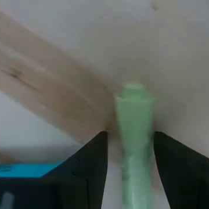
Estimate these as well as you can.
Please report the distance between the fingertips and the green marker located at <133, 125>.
9 millimetres
